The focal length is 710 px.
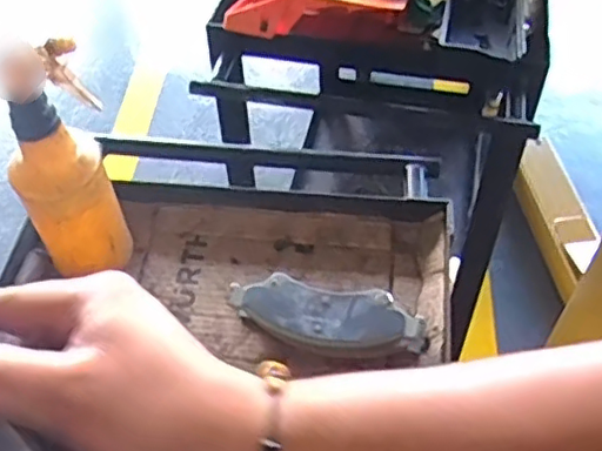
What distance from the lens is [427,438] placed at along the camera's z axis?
273mm

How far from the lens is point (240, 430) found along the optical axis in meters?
0.259

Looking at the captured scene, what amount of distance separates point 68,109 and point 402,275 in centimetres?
151.9

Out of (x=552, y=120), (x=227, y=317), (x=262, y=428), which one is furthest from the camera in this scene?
(x=552, y=120)

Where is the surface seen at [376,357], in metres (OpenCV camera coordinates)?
(0.071, 0.125, 0.677)

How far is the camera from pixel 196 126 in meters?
1.979

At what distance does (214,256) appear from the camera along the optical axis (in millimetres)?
762

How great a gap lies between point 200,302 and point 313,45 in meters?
0.431

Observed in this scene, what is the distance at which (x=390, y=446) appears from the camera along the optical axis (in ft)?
0.887

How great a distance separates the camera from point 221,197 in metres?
0.796

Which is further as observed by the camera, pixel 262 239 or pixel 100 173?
pixel 262 239

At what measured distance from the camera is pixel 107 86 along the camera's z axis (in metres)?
2.063

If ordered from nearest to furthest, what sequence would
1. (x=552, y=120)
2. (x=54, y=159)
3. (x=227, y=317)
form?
(x=54, y=159)
(x=227, y=317)
(x=552, y=120)

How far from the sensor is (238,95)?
94.9 cm

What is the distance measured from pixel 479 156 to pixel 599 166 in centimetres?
41.1

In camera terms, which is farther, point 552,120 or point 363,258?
point 552,120

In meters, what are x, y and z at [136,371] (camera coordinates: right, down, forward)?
(-0.059, 0.053, 0.254)

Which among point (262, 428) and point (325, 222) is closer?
point (262, 428)

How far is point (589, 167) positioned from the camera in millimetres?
1741

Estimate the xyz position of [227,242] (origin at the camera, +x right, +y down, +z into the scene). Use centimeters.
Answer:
(-8.0, 1.9, 77.4)

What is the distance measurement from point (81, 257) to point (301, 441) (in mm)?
480

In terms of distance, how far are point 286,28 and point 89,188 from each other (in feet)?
1.309

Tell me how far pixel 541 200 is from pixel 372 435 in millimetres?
1408
